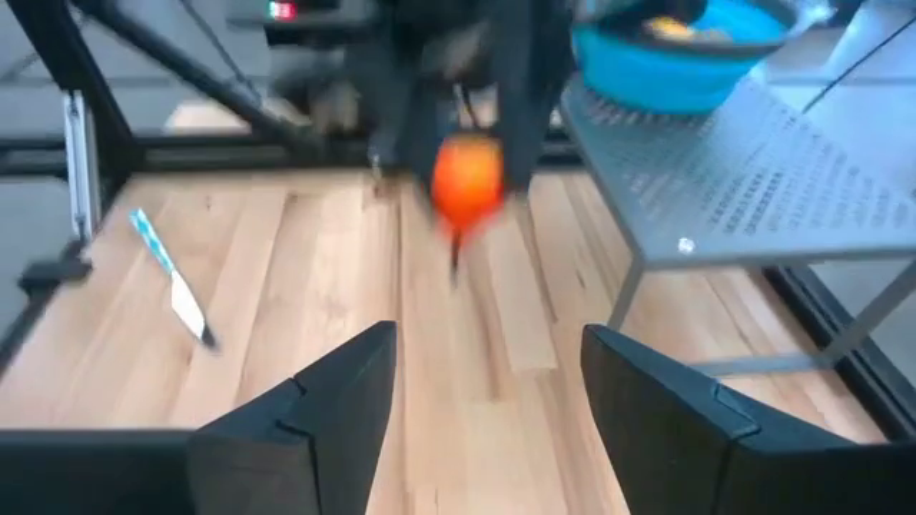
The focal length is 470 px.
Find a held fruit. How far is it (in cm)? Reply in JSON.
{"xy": [465, 178], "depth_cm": 16.7}
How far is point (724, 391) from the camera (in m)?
0.071
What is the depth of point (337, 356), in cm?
8.4
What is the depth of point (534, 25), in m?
0.173
